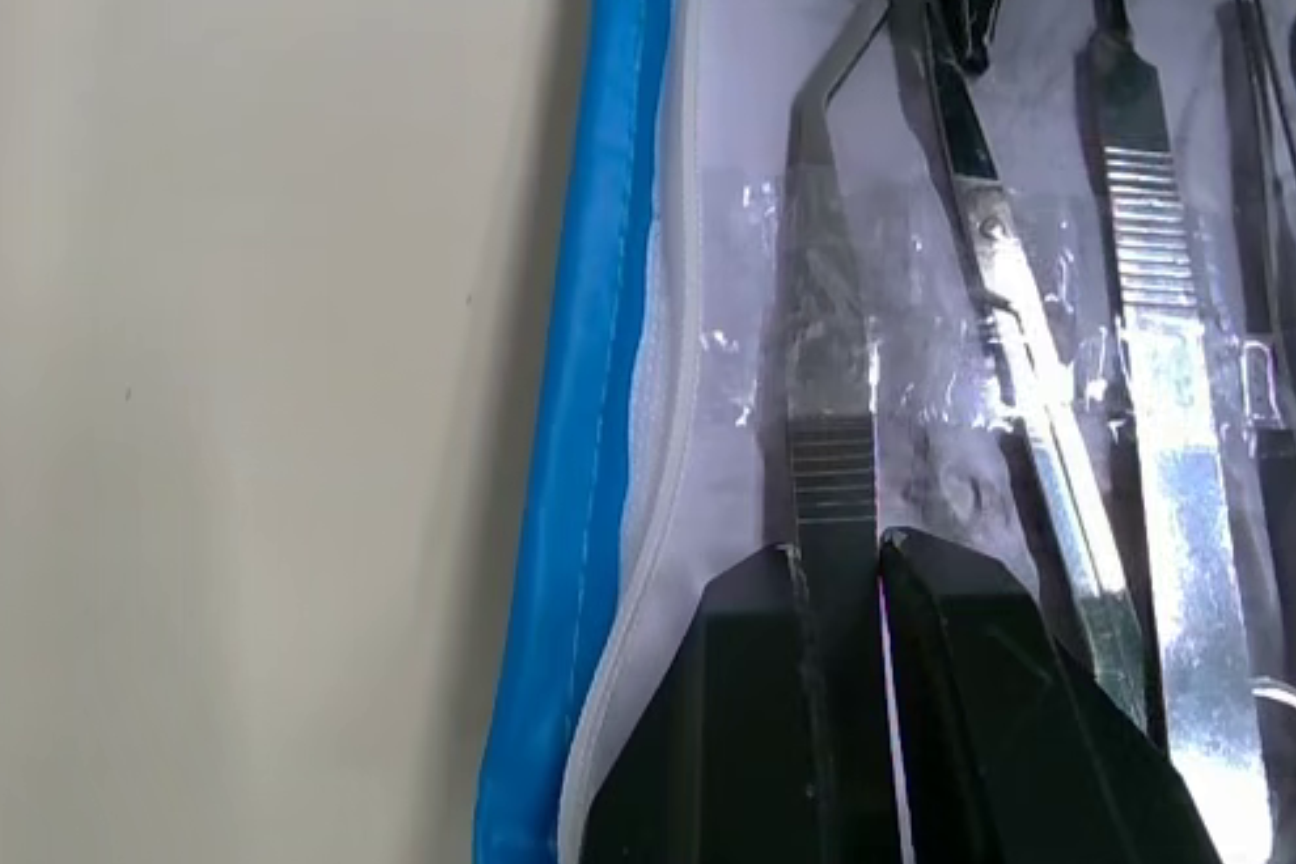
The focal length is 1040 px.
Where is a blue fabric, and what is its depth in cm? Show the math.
Location: (577, 475)
Edge pixels: (531, 463), (627, 476)
Size in the image = √((627 - 531)² + (476 - 463)²) = 97 px
Real size ≈ 1.1 cm
Depth = focal length · real size / size in the image = 1040 · 1.1 / 97 = 11.8 cm
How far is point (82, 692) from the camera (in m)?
0.124
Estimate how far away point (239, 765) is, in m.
0.120
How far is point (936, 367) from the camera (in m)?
0.115
